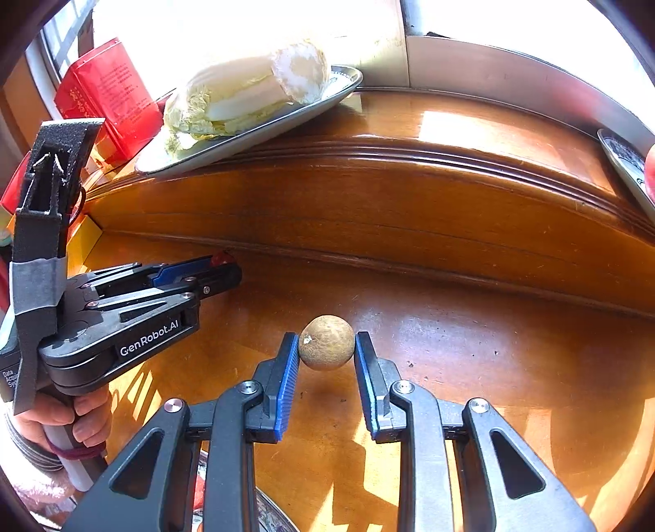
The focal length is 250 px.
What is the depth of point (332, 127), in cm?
12.7
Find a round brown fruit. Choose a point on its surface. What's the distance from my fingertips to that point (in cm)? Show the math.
Where the fingertips would meet: pixel (330, 343), depth ≈ 12.9 cm
Round brown fruit: pixel (326, 343), depth ≈ 10.7 cm
Forward = object depth - fingertip depth = 10.7 - 12.9 = -2.2 cm
Right of the fingertips ≈ -0.2 cm
Down from the fingertips ≈ -0.7 cm
Distance = √(forward² + right² + down²) = √((-2.2)² + (-0.2)² + (-0.7)²) = 2.3 cm
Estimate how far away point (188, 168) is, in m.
0.105
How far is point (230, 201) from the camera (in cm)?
17.4
